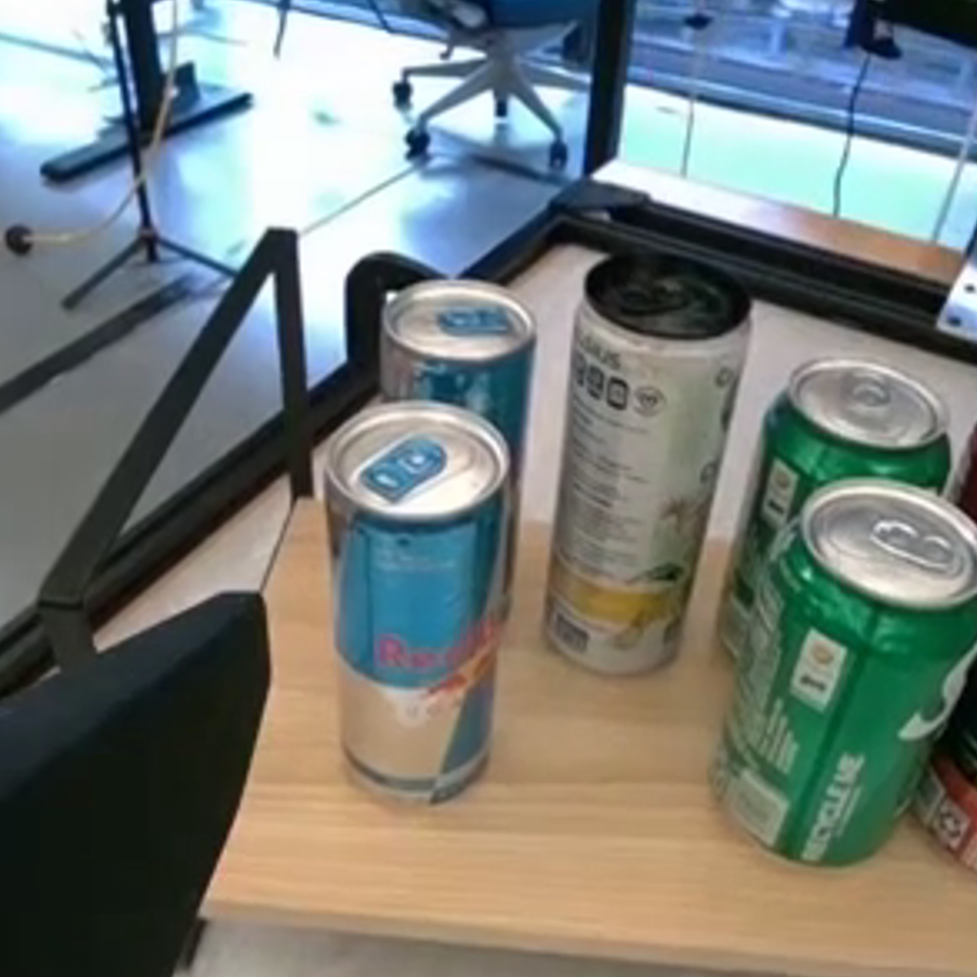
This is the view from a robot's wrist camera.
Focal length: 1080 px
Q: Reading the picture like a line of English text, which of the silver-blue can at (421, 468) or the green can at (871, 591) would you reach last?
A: the green can
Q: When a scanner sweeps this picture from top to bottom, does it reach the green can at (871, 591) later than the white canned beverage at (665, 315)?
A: yes
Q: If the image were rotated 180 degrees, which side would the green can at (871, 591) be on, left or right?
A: left
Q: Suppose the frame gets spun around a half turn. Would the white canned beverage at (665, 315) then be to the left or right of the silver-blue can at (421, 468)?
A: left
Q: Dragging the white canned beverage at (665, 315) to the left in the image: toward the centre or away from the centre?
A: toward the centre
